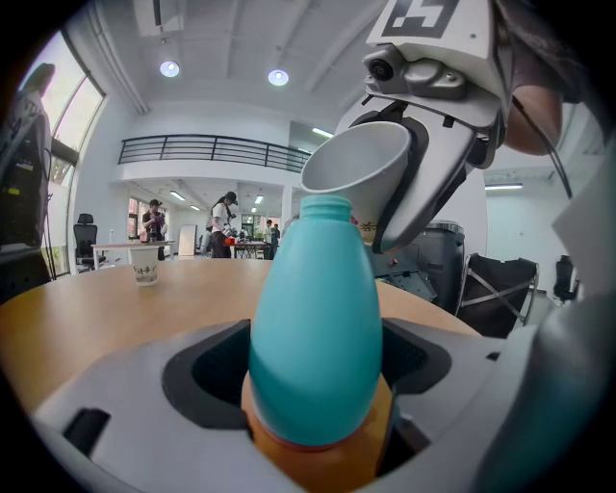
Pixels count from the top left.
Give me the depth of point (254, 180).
Looks like 341.8 cm.
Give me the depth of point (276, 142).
Looks like 351.9 cm.
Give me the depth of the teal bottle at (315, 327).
Looks like 5.7 cm.
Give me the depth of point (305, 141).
Looks like 409.1 cm.
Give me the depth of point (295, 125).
Looks like 380.4 cm.
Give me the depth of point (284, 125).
Looks like 350.9 cm.
